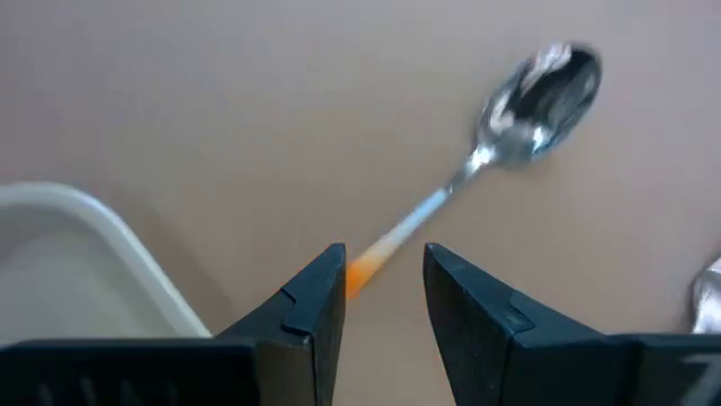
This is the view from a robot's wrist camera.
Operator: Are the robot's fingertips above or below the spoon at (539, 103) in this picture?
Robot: The robot's fingertips appear below the spoon at (539, 103) in the picture.
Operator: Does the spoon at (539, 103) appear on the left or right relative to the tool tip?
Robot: The spoon at (539, 103)? right.
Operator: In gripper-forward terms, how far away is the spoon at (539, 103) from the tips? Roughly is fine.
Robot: 7 cm in the pointing direction.
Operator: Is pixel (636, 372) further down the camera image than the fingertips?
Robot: Yes.
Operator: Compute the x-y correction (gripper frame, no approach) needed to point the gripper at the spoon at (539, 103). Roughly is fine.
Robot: Move the gripper 7 cm right and 4 cm up.
